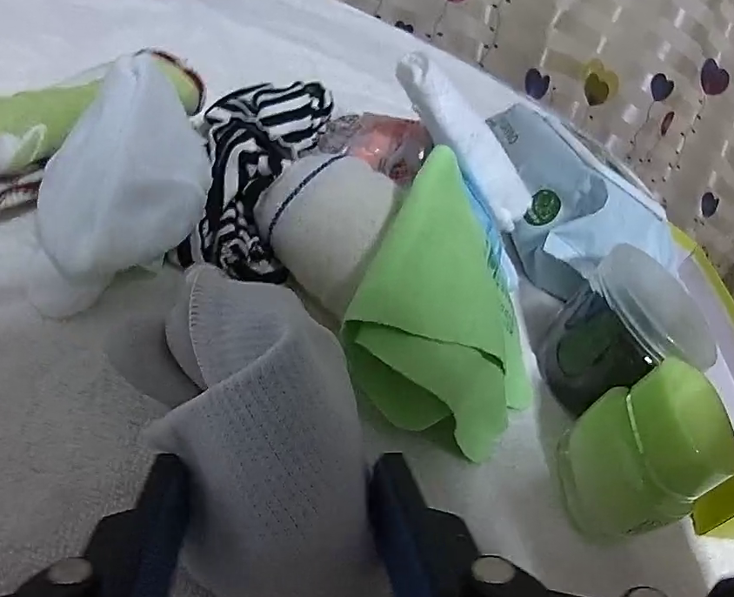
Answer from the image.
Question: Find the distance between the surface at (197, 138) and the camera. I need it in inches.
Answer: 5.9 in

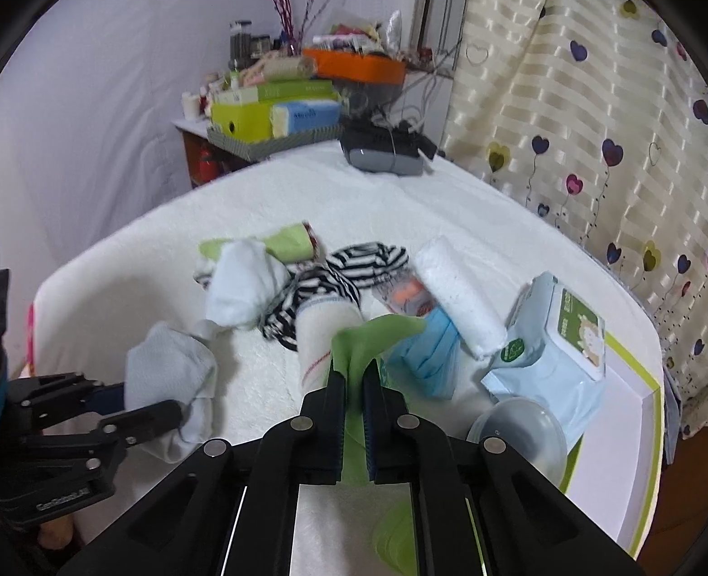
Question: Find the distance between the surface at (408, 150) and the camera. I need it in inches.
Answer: 16.3 in

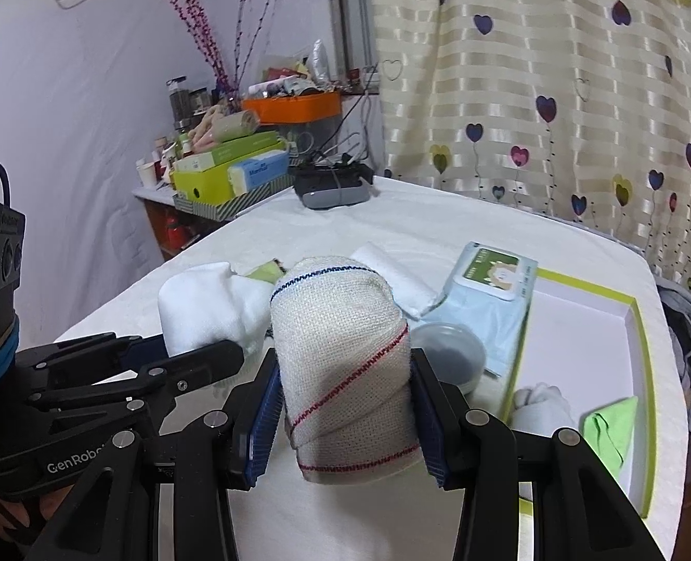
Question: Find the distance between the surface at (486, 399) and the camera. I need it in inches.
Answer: 9.9 in

